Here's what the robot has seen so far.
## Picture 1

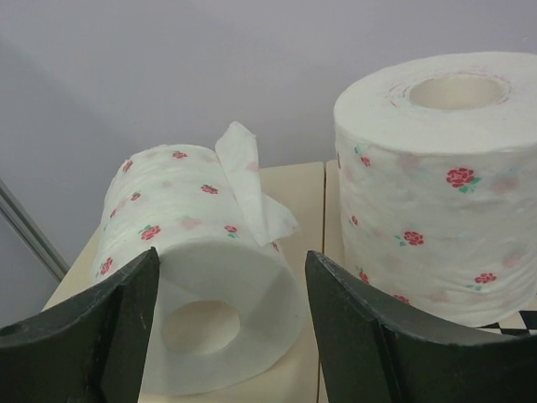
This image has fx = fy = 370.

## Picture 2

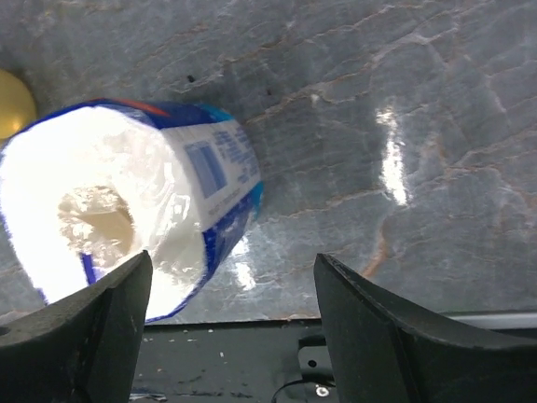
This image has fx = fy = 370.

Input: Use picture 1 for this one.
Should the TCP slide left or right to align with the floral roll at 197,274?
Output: left
